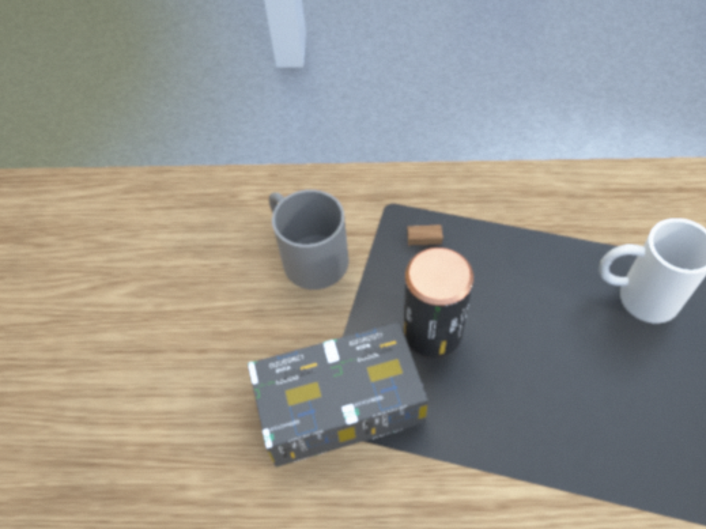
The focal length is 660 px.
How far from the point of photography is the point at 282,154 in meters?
1.809

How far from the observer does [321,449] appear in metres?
0.653

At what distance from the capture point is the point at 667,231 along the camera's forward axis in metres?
0.694

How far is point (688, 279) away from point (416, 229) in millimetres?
305

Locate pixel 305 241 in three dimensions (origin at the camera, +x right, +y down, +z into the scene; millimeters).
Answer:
(-58, -28, 810)

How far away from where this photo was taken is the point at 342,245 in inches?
29.07

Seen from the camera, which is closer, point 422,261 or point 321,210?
point 422,261

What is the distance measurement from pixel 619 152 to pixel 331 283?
1.272 metres

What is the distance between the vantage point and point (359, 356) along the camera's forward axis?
25.79 inches

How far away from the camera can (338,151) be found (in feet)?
5.923

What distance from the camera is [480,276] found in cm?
77.4

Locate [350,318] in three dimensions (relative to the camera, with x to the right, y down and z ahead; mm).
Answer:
(-3, 62, 751)

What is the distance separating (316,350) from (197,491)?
181mm

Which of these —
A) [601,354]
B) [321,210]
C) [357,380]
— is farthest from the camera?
[321,210]

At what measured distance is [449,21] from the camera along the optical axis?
209.6 cm

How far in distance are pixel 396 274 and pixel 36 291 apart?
1.397ft

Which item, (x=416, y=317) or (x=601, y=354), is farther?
(x=601, y=354)
